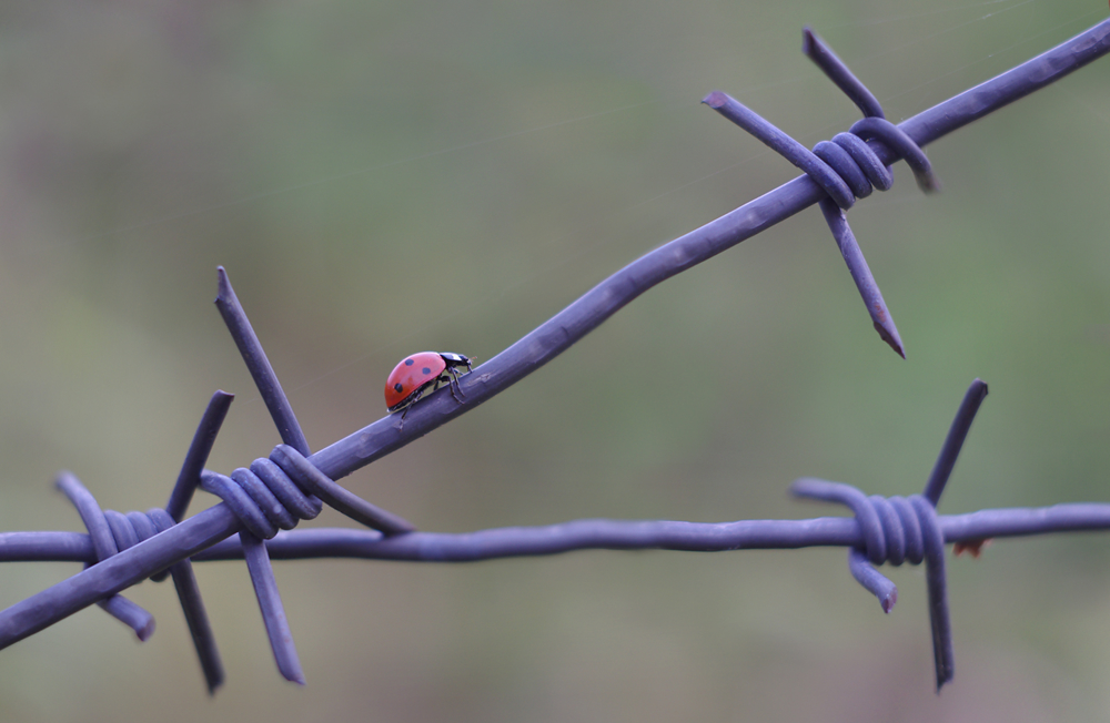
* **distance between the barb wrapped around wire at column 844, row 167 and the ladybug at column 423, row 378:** 3.7 cm.
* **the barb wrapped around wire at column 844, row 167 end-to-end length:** 2.4 cm.
